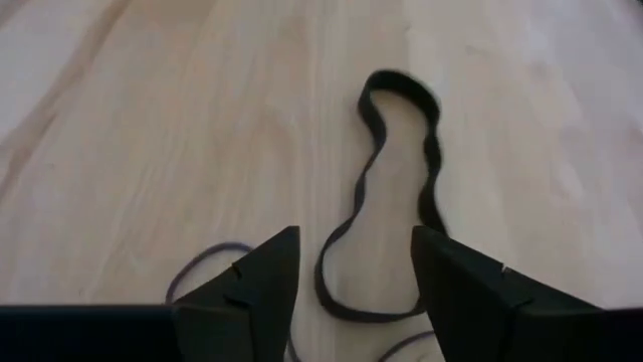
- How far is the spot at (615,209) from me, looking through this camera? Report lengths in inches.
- Somewhere near 7.8 in.
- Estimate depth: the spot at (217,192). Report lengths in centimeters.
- Its depth is about 15.0 cm.
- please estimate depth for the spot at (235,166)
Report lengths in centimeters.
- Estimated at 15.9 cm.
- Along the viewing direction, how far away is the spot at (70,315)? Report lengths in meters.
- Depth: 0.035 m.
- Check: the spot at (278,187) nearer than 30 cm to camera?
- yes
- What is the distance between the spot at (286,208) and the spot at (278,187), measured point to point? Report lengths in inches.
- Roughly 0.5 in in a straight line.
